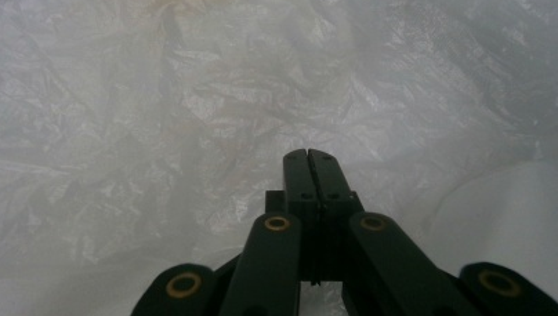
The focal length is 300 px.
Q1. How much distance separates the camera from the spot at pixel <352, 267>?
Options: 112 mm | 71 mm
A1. 71 mm

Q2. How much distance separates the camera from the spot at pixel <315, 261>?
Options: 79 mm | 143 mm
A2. 79 mm

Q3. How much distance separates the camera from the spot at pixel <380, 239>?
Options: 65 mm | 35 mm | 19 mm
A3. 65 mm

